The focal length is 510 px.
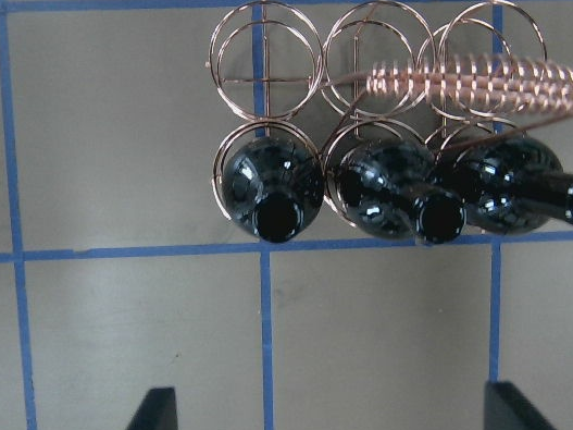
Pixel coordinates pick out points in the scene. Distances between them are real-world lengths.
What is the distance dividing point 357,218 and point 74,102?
1.005 feet

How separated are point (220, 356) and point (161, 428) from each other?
403 mm

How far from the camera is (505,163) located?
34.0cm

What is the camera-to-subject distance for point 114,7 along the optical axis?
0.48 meters

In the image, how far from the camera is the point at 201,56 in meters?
0.49

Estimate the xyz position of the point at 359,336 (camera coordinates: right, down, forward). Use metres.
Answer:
(0.075, 0.126, 0.524)

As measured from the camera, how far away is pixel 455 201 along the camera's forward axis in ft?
0.84

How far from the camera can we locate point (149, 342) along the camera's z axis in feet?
1.70

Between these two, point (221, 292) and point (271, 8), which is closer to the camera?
point (271, 8)

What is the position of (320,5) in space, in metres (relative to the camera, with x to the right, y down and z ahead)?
(0.032, -0.201, 0.483)

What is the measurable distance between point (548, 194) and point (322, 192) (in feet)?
0.46

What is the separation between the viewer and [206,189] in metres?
0.50

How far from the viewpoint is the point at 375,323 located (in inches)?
20.58

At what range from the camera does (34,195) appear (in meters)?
0.50

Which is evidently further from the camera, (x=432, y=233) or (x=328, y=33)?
(x=328, y=33)

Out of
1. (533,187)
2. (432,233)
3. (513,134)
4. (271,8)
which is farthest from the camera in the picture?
(271,8)

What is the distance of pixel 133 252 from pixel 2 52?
8.89 inches

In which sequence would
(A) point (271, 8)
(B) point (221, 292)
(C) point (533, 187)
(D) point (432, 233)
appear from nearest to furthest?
1. (D) point (432, 233)
2. (C) point (533, 187)
3. (A) point (271, 8)
4. (B) point (221, 292)

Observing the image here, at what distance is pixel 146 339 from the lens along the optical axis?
517 millimetres

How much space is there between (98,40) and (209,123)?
0.426 ft

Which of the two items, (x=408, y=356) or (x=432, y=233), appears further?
(x=408, y=356)

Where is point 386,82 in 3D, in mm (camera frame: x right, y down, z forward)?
(37, -49, 186)

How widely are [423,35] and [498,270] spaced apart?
249 millimetres
